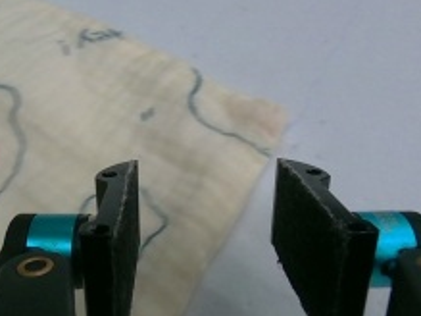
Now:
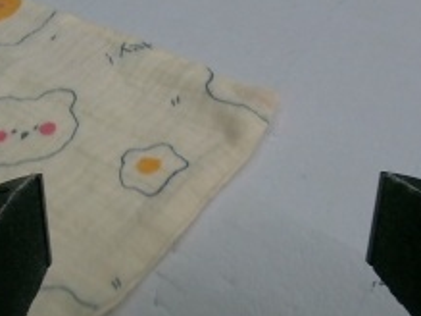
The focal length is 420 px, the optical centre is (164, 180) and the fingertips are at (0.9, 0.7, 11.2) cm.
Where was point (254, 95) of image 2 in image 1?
[252, 118]
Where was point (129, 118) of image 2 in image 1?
[90, 139]
